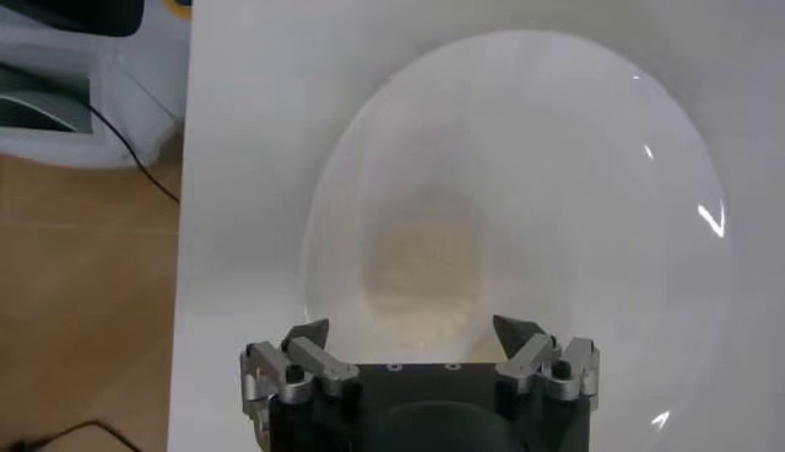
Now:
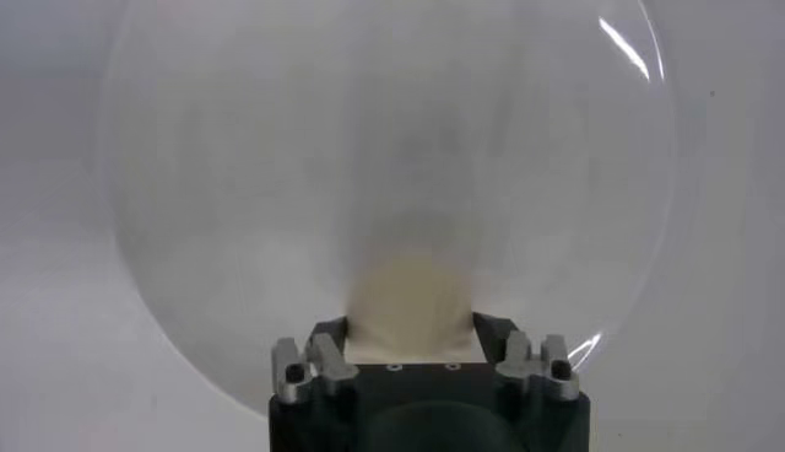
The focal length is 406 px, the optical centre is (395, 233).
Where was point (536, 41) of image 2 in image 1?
[620, 169]
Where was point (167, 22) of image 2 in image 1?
[362, 147]
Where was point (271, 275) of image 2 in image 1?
[407, 342]
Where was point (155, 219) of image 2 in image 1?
[329, 292]
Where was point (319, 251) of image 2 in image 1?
[445, 324]
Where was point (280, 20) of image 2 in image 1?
[436, 146]
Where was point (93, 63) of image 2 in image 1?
[293, 169]
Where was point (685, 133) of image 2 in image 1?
[730, 241]
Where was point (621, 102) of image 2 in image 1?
[684, 218]
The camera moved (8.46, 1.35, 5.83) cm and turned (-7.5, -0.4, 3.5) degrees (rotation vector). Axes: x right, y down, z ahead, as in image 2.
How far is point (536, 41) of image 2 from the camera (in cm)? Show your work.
Match in image 1: (620, 169)
Lens distortion: small
Corrected for the turn = (620, 169) rotated by (7.5, 0.4, -3.5) degrees = (625, 98)
Parallax in x = 625 - 536 = 89 px
Pixels from centre = 625 - 395 = 230 px
Depth = (focal length × move right - pixels from centre × move ahead) / parallax = (406 × 8.46 - 230 × 5.83) / 89 = (3434.76 - 1340.9) / 89 = 2093.86 / 89 = 23.5 cm
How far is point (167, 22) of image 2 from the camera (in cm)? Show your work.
Match in image 1: (362, 147)
Lens distortion: small
Corrected for the turn = (362, 147) rotated by (7.5, 0.4, -3.5) degrees = (357, 92)
Parallax in x = 357 - 167 = 190 px
Pixels from centre = 357 - 395 = -38 px
Depth = (focal length × move right - pixels from centre × move ahead) / parallax = (406 × 8.46 - (-38) × 5.83) / 190 = (3434.76 - (-221.54)) / 190 = 3656.3 / 190 = 19.2 cm
